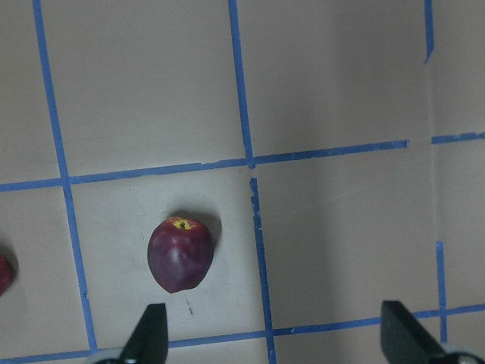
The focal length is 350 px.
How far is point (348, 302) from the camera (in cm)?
48.0
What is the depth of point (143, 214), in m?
0.461
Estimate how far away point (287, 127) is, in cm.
45.0
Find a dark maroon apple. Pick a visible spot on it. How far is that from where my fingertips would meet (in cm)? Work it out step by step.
Where the fingertips would meet: at (271, 309), depth ~ 16.0 cm
Dark maroon apple: at (180, 248), depth ~ 39.8 cm
Ahead = object depth - fingertip depth = 39.8 - 16.0 = 23.8 cm
Right of the fingertips ~ -8.5 cm
Down from the fingertips ~ 1.6 cm
Total distance = sqrt(ahead**2 + right**2 + down**2) = sqrt(23.8**2 + (-8.5)**2 + 1.6**2) = 25.3 cm
